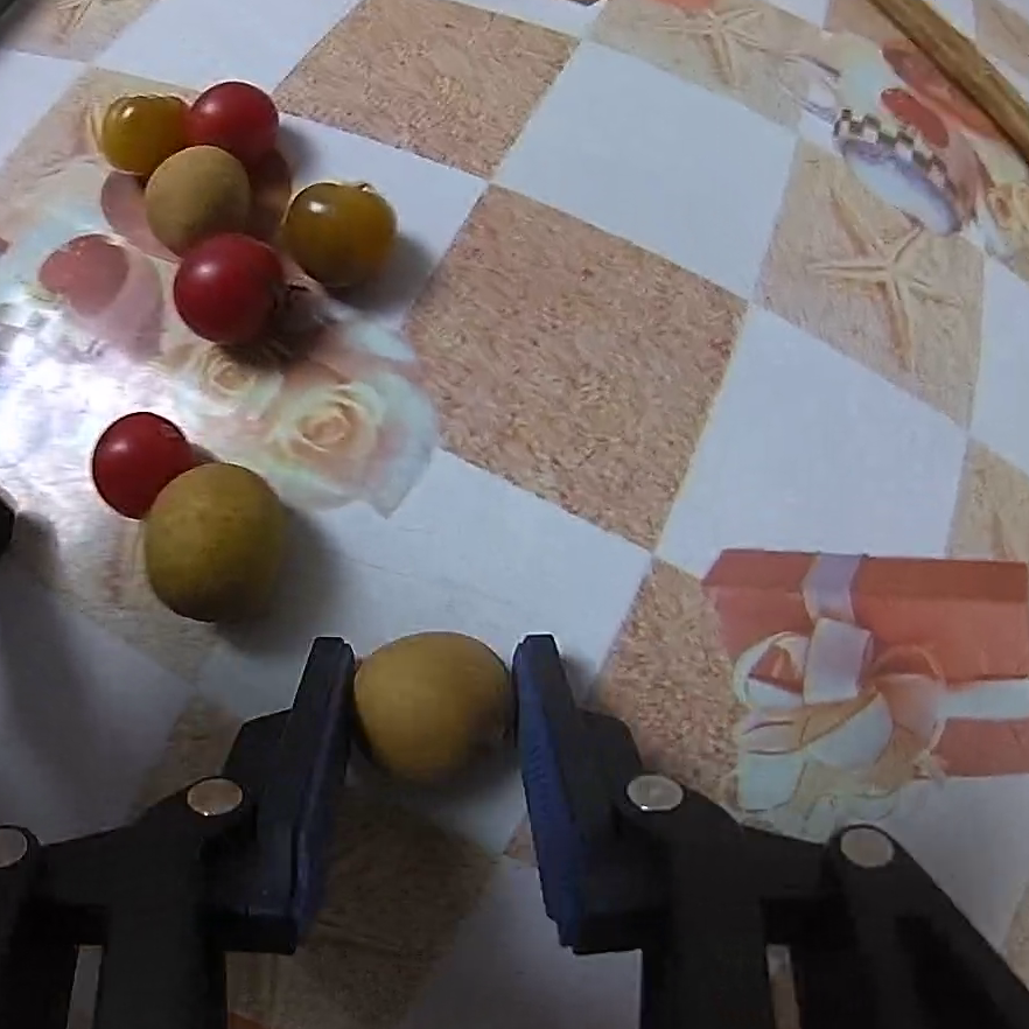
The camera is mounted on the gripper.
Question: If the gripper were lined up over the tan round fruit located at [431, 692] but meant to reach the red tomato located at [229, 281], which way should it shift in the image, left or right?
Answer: Left

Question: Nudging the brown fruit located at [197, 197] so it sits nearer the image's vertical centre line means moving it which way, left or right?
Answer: Right

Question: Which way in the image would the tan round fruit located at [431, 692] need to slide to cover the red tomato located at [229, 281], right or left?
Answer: Left

